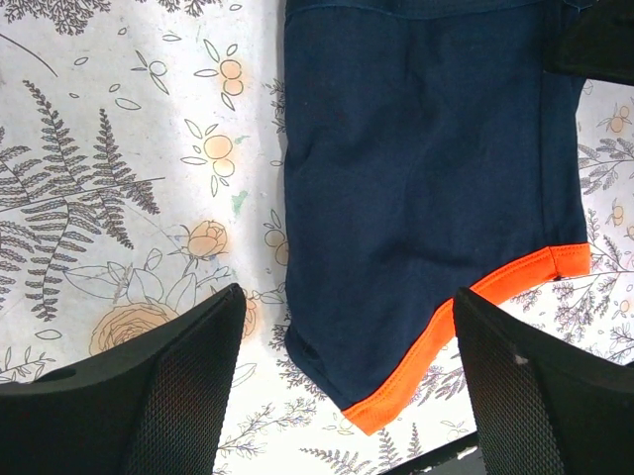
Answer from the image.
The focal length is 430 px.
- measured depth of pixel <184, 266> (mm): 206
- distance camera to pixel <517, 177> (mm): 233
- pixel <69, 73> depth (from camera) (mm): 188
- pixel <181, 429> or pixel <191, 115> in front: pixel <181, 429>
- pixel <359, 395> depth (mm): 208
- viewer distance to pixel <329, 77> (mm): 197
